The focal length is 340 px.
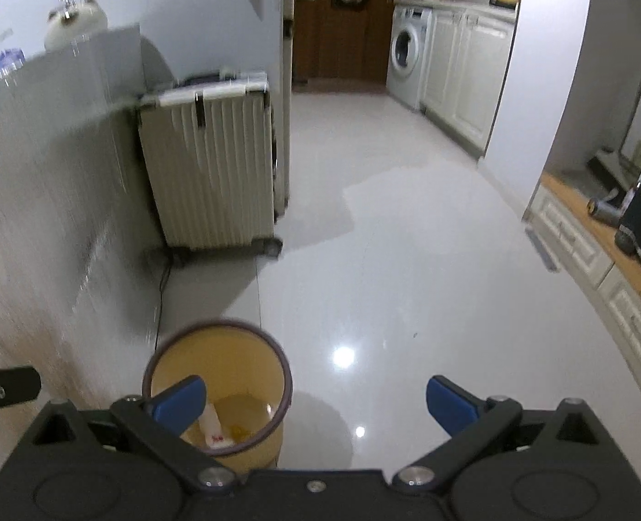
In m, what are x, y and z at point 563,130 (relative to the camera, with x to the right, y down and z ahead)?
(0.968, -0.554, 1.047)

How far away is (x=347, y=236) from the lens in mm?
1177

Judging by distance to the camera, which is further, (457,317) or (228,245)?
(228,245)

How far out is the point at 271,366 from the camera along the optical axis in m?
0.572

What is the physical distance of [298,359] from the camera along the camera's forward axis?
816 mm

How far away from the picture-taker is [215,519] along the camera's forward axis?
4.0cm

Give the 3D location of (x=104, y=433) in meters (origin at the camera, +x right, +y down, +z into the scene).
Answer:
(-0.059, 0.045, 0.070)

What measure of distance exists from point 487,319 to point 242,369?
716 mm

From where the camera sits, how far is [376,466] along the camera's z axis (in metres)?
0.622

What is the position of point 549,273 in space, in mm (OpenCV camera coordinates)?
(879, 28, 1097)

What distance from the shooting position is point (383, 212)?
1.293 metres

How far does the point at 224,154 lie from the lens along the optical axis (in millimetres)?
820

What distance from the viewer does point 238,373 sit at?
0.663m

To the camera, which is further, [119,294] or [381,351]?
[381,351]

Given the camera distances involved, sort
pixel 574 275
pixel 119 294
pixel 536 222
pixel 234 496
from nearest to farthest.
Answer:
pixel 234 496 → pixel 119 294 → pixel 574 275 → pixel 536 222

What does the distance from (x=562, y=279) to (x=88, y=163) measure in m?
1.485

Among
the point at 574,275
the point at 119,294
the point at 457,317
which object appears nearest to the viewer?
the point at 119,294

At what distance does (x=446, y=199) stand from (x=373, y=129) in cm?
81.2

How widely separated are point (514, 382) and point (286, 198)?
99.3cm

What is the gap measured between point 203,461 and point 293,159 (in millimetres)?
1645

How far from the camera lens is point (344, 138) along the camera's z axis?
183.1 cm

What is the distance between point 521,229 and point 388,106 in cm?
155.9

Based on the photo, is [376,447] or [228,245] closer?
[376,447]
